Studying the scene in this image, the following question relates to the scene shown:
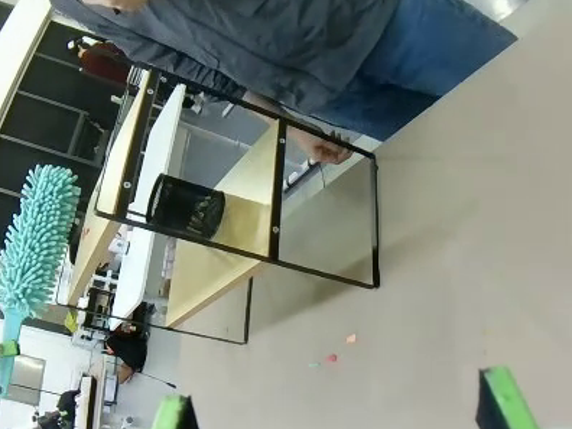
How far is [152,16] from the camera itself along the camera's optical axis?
75.2cm

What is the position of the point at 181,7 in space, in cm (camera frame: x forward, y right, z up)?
(72.6, -15.9, 30.7)

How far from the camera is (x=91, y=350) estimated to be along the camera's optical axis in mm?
5453

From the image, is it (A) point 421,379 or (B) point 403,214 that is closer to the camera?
(A) point 421,379

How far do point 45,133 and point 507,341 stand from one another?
615.4 cm

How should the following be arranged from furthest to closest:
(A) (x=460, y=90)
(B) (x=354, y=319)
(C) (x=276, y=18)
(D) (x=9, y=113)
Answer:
1. (D) (x=9, y=113)
2. (C) (x=276, y=18)
3. (B) (x=354, y=319)
4. (A) (x=460, y=90)

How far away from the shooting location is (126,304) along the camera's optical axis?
220.0 centimetres

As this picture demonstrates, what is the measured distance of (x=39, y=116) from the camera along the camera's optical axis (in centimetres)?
567.1

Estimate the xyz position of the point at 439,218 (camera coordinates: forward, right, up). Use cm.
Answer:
(58.8, 17.9, -0.4)

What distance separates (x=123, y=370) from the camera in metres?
4.830

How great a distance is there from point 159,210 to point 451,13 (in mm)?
562

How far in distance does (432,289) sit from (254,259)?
20.7 cm

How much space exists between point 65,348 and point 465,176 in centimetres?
577.4

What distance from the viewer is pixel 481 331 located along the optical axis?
0.485 meters

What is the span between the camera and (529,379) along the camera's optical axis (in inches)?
16.43

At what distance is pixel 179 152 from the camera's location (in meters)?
2.137

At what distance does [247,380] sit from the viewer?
3.020ft

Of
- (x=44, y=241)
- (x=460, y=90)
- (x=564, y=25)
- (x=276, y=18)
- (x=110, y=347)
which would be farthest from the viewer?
(x=110, y=347)

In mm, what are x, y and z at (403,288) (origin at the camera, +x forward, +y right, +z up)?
(612, 142, -89)

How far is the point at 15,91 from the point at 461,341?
248.53 inches

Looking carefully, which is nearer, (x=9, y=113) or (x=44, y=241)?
(x=44, y=241)

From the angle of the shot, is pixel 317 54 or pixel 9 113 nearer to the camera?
pixel 317 54

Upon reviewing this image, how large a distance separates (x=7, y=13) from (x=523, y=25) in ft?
20.400
